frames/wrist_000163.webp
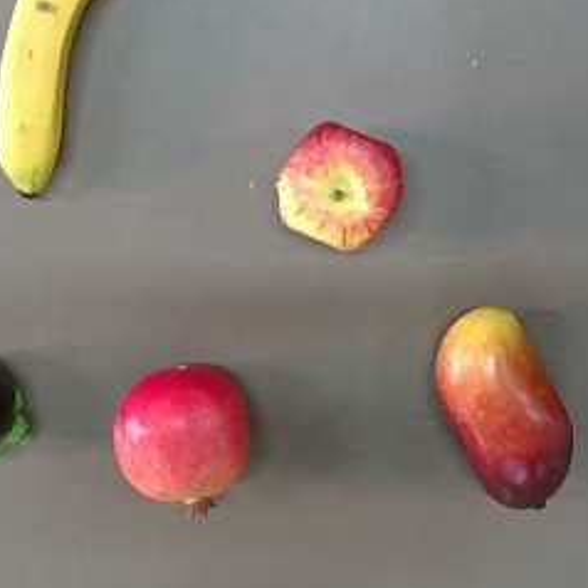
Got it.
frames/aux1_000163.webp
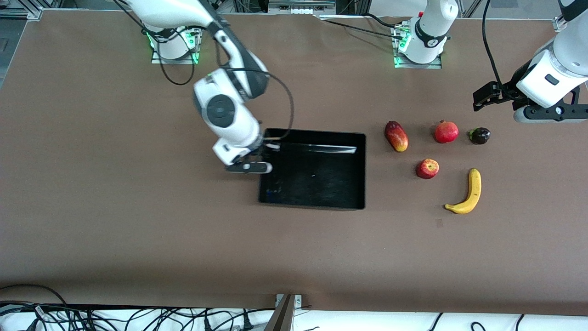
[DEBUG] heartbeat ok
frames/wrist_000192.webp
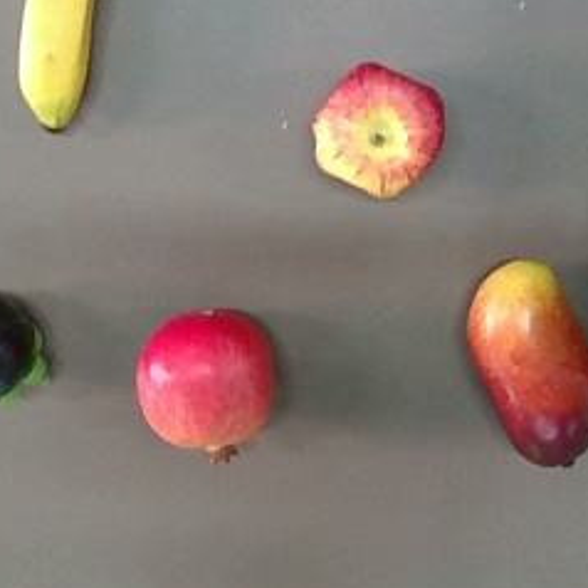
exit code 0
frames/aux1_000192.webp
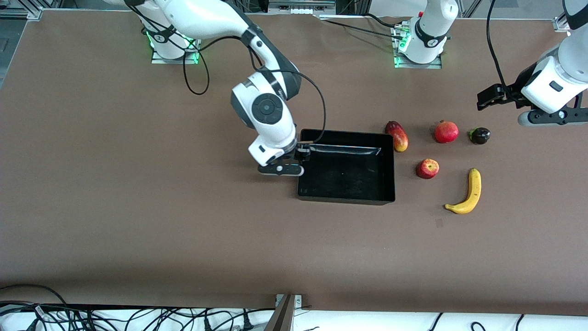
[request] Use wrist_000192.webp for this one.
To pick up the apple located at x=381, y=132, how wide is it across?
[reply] 0.062 meters
